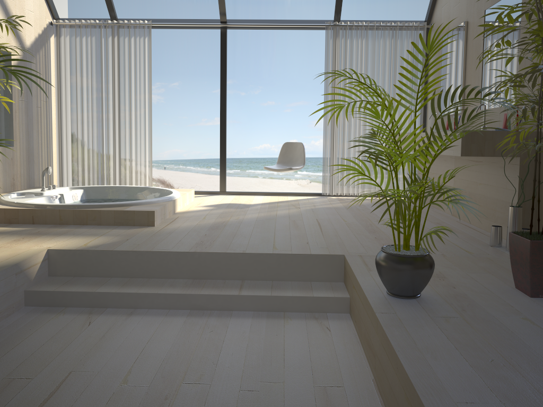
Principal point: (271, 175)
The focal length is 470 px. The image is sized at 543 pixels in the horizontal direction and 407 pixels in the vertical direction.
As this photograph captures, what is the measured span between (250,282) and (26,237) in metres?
1.63

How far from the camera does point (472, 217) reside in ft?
13.0

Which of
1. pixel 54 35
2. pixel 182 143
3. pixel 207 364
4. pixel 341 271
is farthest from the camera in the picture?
pixel 182 143

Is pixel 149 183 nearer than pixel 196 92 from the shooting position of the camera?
Yes

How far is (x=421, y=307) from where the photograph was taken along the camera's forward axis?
1968 millimetres

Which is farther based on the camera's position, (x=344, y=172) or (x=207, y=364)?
(x=344, y=172)

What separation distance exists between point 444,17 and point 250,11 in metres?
11.6

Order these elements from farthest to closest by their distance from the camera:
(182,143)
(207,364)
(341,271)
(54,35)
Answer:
(182,143)
(54,35)
(341,271)
(207,364)

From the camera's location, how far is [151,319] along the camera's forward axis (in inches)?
98.1

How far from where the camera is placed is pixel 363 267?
259 centimetres

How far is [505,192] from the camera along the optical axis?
338 cm

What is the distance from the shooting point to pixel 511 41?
3.60 metres

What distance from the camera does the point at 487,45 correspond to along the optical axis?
159 inches

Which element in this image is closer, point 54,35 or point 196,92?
point 54,35

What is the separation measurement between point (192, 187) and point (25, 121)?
35.5ft

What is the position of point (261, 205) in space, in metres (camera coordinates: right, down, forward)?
(-0.11, 0.32, 4.94)

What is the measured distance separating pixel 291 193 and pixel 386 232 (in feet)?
7.76

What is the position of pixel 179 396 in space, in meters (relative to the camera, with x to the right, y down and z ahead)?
(-0.34, 0.82, 1.75)

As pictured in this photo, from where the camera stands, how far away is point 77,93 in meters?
5.70

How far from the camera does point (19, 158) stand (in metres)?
5.03

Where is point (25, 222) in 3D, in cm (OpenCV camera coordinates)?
(-195, 38, 373)

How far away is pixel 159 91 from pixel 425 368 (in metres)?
14.9

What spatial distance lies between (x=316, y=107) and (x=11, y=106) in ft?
38.9
